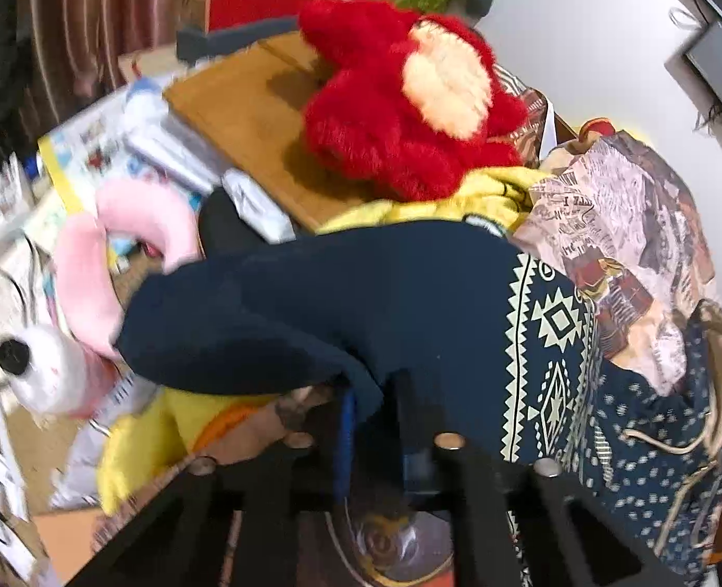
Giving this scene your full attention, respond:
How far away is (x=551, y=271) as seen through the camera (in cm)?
15.4

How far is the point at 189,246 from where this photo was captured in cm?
26.6

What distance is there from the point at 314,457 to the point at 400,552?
0.076m

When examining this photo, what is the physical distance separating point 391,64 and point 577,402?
298 mm

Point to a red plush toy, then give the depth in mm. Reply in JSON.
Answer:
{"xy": [399, 108], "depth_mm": 237}

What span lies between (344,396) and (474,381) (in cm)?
5.9

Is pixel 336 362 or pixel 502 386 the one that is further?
pixel 502 386

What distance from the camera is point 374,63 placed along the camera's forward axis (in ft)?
0.748

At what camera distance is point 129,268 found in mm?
285

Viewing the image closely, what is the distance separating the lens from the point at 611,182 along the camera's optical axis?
0.337 m

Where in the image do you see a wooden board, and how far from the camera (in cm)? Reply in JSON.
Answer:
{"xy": [240, 113], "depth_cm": 29.0}

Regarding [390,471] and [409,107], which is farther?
[409,107]

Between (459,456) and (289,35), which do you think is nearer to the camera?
(459,456)

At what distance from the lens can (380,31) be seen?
0.760 feet

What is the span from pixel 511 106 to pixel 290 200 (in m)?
0.290

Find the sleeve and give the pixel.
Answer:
[323,296]

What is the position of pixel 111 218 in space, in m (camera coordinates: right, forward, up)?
(-0.274, 0.265, 0.083)

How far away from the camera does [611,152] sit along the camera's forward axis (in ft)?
1.153

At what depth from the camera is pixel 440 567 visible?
0.359 feet

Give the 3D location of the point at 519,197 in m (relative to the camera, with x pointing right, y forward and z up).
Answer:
(0.160, 0.288, 0.099)
